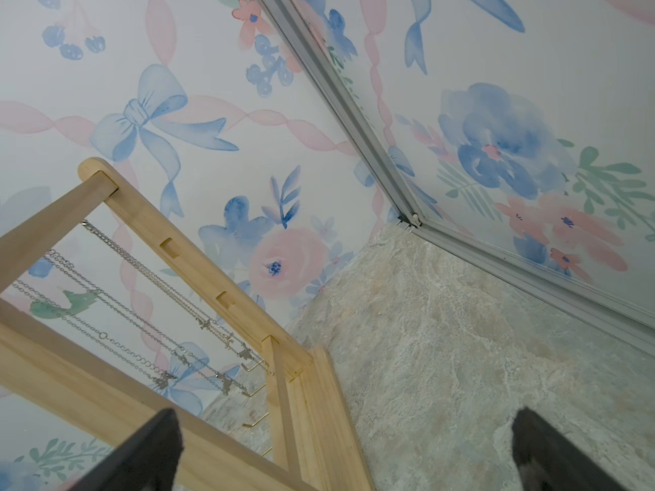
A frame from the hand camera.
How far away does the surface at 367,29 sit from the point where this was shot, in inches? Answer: 13.3
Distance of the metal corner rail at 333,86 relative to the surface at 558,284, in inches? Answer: 15.6
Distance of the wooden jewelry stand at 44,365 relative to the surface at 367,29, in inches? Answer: 14.0
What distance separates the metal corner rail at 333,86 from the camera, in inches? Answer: 20.2
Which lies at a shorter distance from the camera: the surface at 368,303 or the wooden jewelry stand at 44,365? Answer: wooden jewelry stand at 44,365
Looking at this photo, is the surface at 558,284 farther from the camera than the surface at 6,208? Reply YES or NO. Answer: NO.
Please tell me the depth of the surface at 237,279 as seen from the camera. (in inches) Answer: 23.9
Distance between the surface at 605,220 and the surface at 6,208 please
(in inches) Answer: 26.9
